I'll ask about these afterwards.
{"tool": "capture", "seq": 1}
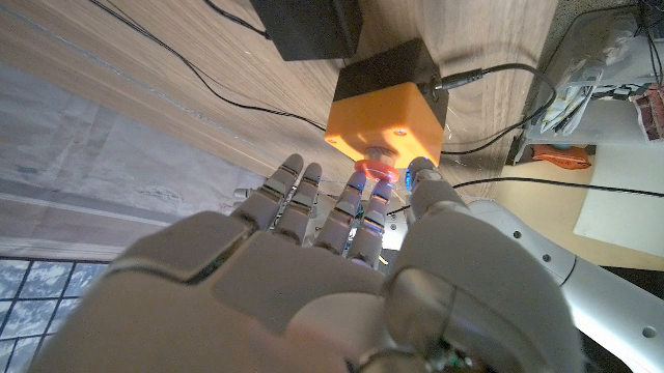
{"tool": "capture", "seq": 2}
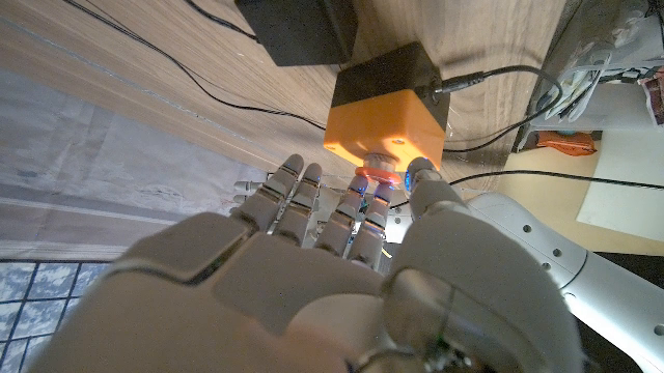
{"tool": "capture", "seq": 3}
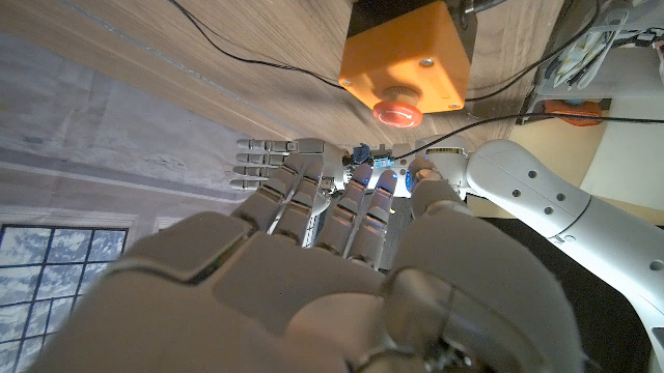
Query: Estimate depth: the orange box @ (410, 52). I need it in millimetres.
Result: 149
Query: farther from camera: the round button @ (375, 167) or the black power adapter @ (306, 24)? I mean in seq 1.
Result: round button
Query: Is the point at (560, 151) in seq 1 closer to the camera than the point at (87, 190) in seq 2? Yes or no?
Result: no
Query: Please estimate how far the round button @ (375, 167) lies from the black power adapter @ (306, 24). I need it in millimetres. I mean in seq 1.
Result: 94
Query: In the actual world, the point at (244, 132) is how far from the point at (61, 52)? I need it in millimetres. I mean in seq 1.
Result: 243
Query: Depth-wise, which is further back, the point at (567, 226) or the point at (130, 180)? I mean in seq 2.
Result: point at (567, 226)
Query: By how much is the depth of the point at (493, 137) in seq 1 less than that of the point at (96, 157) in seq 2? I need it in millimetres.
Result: 241
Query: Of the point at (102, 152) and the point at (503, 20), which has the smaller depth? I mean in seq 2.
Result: point at (503, 20)
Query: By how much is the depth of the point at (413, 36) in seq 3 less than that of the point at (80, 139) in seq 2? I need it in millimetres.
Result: 328
